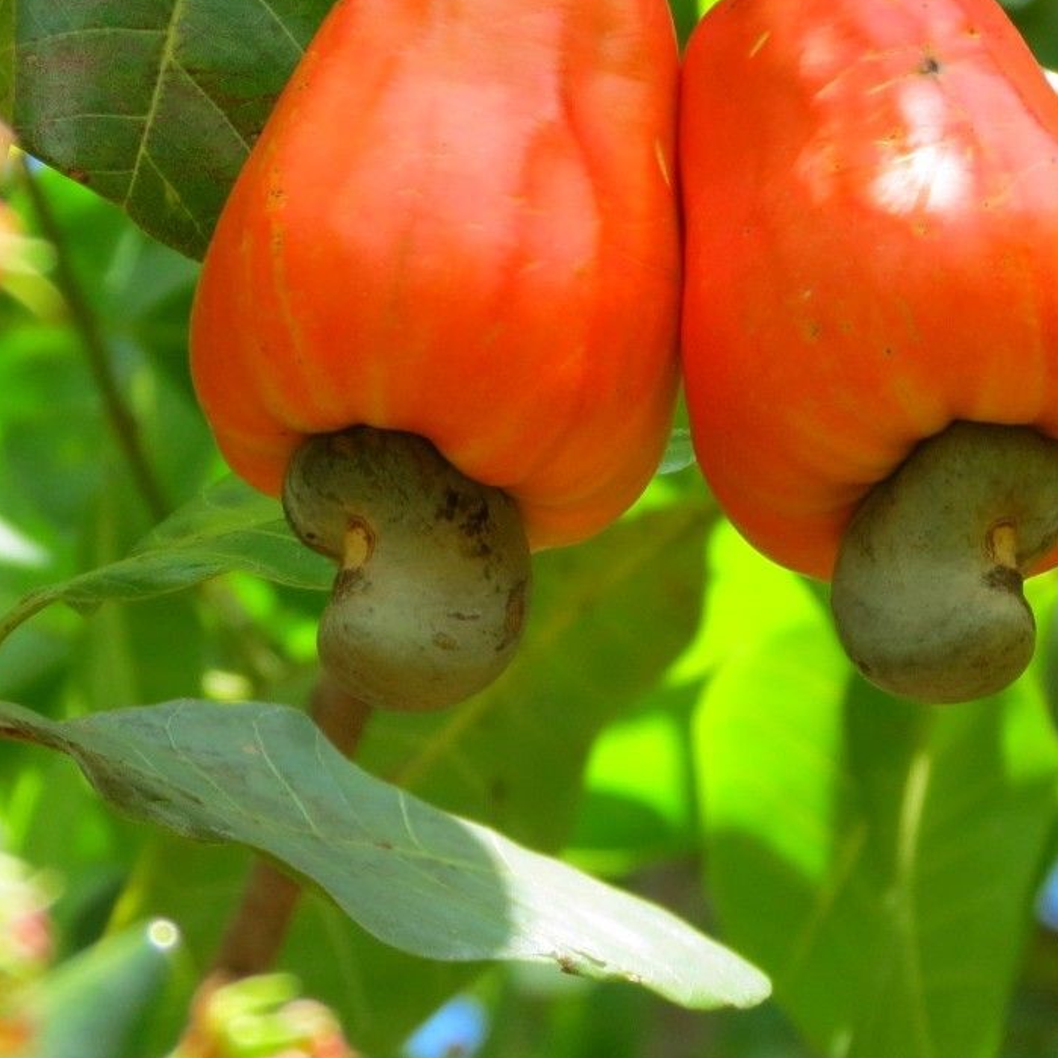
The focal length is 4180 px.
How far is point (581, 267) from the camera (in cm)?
46.9
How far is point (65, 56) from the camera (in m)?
0.550
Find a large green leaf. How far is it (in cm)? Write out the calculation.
Pixel: (379, 849)
Edge pixels: (0, 707), (759, 999)
Apparent span = √((759 − 0)² + (999 − 707)²) = 813 px
True span ≈ 10.0 cm
Depth = focal length × true span / apparent span = 4180 × 10.0 / 813 = 51.4 cm
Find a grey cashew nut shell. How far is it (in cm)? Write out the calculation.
Pixel: (407, 568)
Edge pixels: (345, 429), (466, 697)
Apparent span = √((466 − 345)² + (697 − 429)²) = 294 px
True span ≈ 3.3 cm
Depth = focal length × true span / apparent span = 4180 × 3.3 / 294 = 46.9 cm
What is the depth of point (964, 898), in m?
0.720
